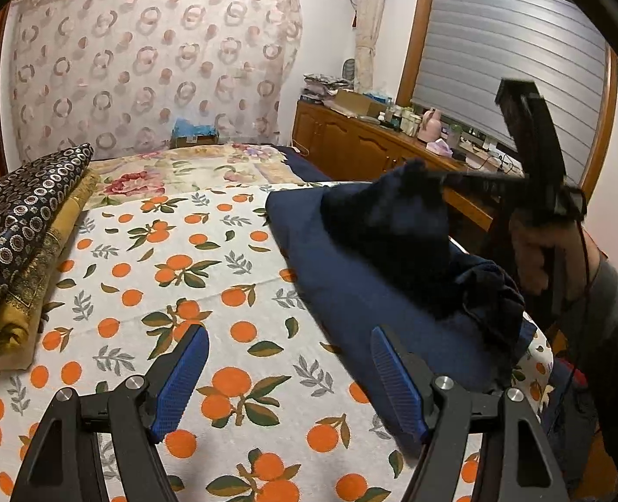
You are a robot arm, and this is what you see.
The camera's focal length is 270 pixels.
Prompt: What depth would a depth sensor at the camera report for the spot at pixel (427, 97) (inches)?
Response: 60

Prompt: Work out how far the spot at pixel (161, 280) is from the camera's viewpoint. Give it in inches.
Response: 9

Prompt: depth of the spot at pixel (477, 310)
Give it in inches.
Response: 10

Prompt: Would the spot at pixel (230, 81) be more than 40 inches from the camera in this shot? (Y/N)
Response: Y.

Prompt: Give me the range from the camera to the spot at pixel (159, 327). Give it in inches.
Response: 7

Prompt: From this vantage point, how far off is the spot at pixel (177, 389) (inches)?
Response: 3

